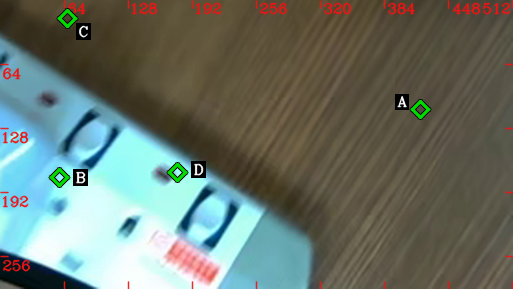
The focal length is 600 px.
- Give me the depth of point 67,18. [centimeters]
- approximately 25.6 cm
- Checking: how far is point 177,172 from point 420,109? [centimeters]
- approximately 10.1 cm
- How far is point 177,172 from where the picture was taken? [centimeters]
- approximately 23.2 cm
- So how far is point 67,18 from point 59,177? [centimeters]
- approximately 7.3 cm
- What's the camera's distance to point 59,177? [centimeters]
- approximately 22.7 cm
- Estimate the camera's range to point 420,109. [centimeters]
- approximately 24.3 cm
